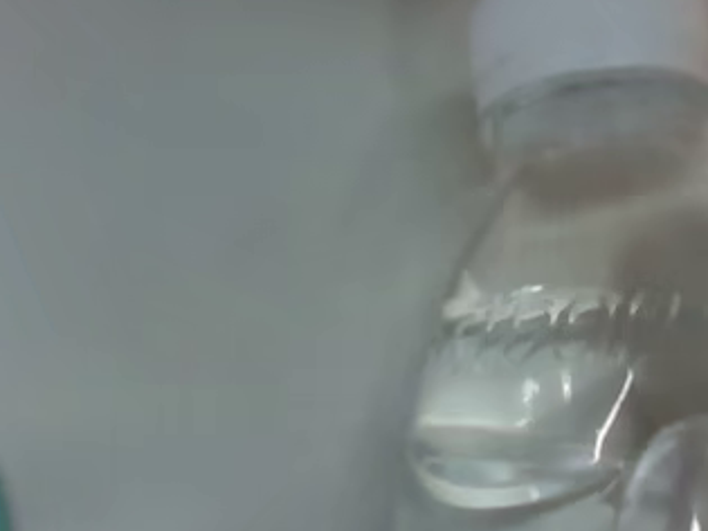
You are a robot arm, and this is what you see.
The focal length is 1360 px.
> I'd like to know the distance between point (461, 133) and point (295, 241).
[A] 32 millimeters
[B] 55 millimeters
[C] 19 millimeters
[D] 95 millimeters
A
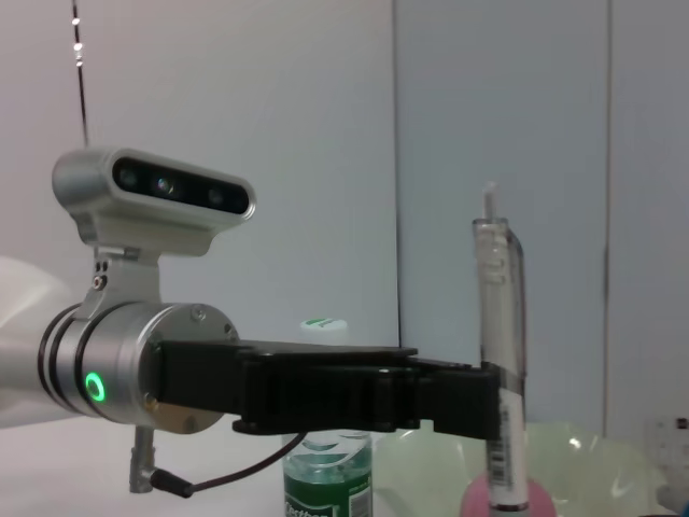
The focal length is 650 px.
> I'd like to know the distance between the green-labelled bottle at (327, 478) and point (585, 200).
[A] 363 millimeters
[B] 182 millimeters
A
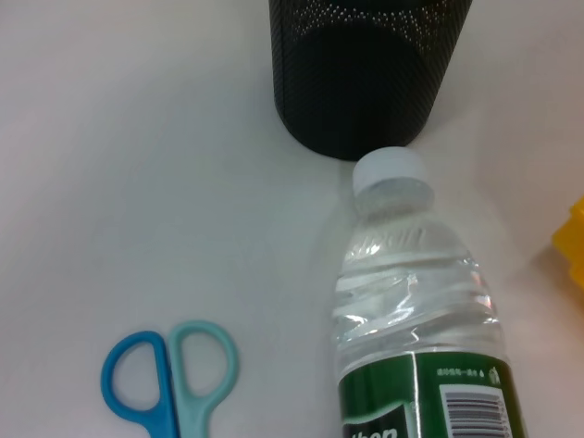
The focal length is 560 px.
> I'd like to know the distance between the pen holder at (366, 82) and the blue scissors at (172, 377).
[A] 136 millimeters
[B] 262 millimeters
A
